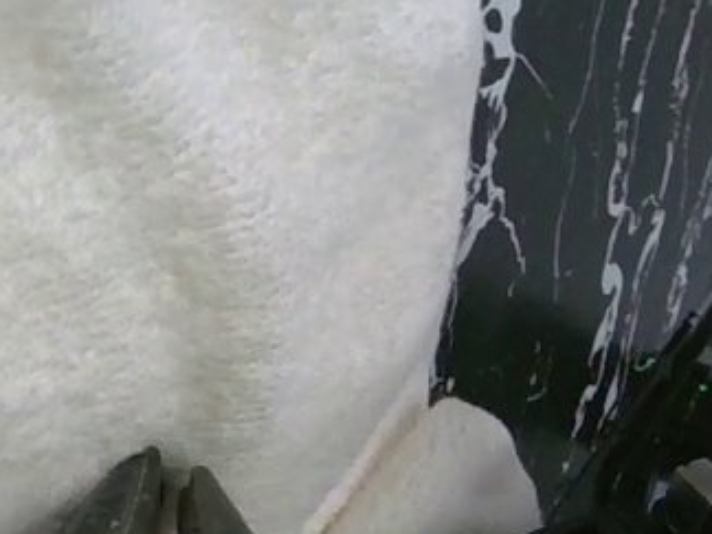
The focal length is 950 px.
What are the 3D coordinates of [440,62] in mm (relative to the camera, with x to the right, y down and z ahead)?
(12, -31, 157)

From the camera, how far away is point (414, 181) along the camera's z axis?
165mm

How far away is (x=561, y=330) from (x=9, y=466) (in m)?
0.250

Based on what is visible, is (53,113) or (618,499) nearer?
(53,113)

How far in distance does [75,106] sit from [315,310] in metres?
0.056

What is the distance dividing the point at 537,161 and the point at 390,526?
118 millimetres

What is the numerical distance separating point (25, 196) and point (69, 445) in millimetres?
36

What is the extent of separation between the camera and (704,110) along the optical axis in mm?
415

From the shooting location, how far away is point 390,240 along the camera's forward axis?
164mm

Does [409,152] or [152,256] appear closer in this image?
[152,256]

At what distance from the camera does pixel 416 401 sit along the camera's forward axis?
0.640 ft

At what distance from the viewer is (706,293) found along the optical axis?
55.6 cm

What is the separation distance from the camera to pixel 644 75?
12.84 inches

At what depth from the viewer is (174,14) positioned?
11.3 centimetres

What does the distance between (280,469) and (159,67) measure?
73 millimetres

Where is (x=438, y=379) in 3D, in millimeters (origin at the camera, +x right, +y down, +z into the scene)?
(20, 29, 251)

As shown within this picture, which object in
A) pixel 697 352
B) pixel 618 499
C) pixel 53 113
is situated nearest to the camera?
pixel 53 113

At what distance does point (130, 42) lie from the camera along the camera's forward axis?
0.108m

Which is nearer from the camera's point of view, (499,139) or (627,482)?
(499,139)

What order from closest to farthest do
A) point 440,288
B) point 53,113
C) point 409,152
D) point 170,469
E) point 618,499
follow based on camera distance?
point 53,113
point 170,469
point 409,152
point 440,288
point 618,499

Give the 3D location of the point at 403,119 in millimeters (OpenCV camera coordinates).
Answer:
(7, -23, 155)

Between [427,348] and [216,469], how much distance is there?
0.198 feet

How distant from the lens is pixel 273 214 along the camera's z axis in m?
0.134
